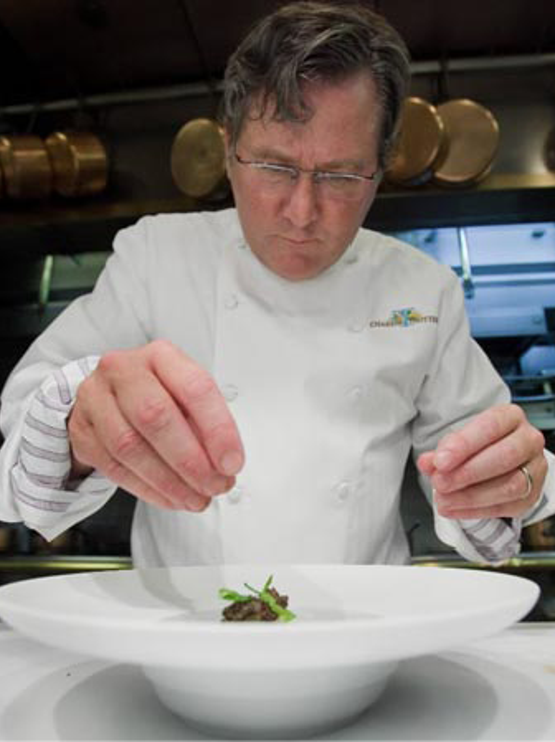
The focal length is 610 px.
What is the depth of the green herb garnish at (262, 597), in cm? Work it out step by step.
Endpoints: (221, 618), (293, 612)
Real span ≈ 6.8 cm
Span in pixels = sqrt((293 - 221)^2 + (618 - 612)^2) = 72 px
Depth = focal length * real span / span in pixels = 610 * 6.8 / 72 = 57.6 cm
